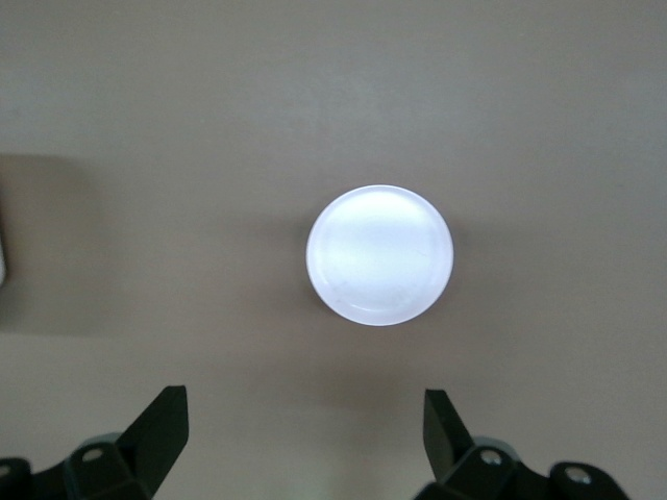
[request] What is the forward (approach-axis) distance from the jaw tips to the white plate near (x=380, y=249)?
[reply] 35.9 cm
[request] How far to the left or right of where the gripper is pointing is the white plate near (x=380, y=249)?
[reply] right 7.1 cm
